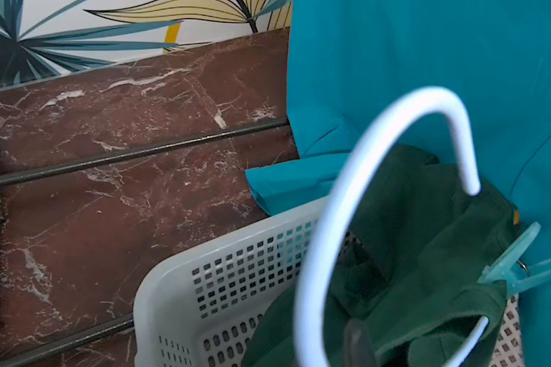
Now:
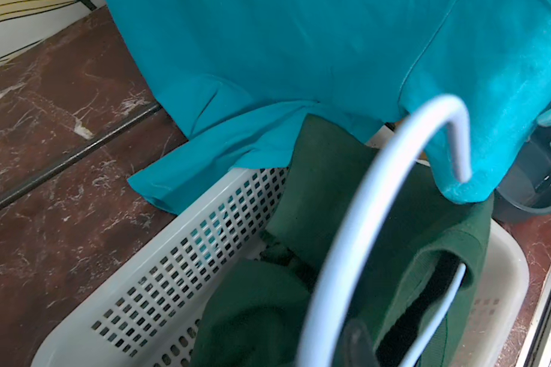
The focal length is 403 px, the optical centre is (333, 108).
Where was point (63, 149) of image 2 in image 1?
[201, 129]
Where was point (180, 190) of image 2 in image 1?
[281, 196]
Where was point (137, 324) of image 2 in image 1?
[218, 290]
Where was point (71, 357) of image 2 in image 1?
[171, 287]
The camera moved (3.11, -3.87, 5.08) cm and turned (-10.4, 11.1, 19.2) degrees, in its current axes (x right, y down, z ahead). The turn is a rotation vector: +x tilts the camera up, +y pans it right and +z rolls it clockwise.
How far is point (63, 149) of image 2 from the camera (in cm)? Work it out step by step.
In image 1: (201, 129)
Lens distortion: small
Corrected for the turn = (201, 129) rotated by (10.4, -11.1, -19.2) degrees = (113, 115)
Disparity in x = 113 - 63 = 50 px
Pixels from centre = 113 - 333 = -220 px
Depth = (focal length × move right - pixels from centre × move ahead) / disparity = (403 × 3.11 - (-220) × 5.08) / 50 = (1253.33 - (-1117.6)) / 50 = 2370.93 / 50 = 47.4 cm
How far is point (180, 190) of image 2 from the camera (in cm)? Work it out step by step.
In image 1: (281, 196)
Lens distortion: small, but non-square pixels can throw off triangulation
Estimated depth ≈ 44.2 cm
